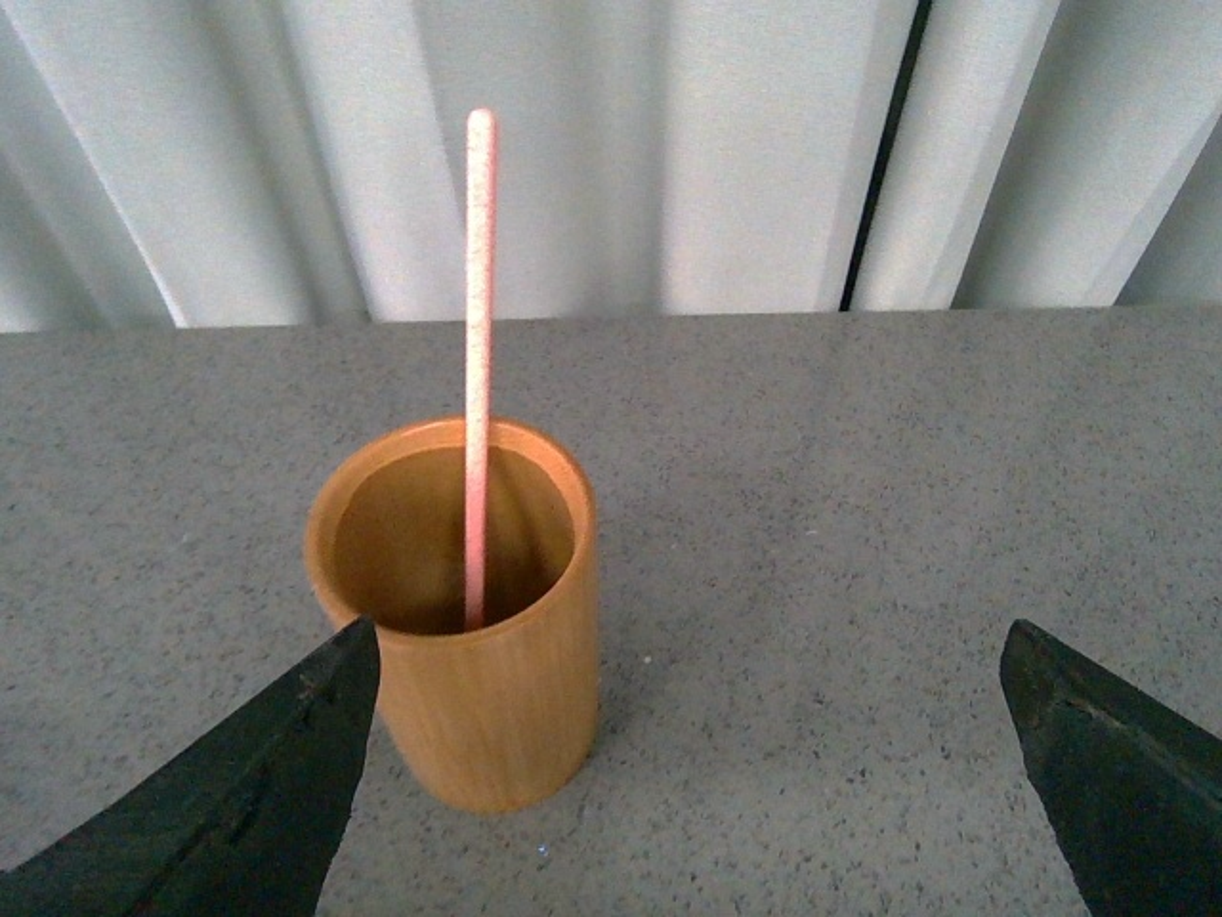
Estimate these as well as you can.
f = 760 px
1. How wide do my fingers need to spread to hold the holder at (478, 640) (centimetres)?
Something like 7.3 cm.
2. What distance separates the upright chopstick at (478, 344) from the camera (centimetres)?
22.3 cm, roughly.
3. Give me the depth of the holder at (478, 640). (Unit: centimetres)
Roughly 18.5 cm.
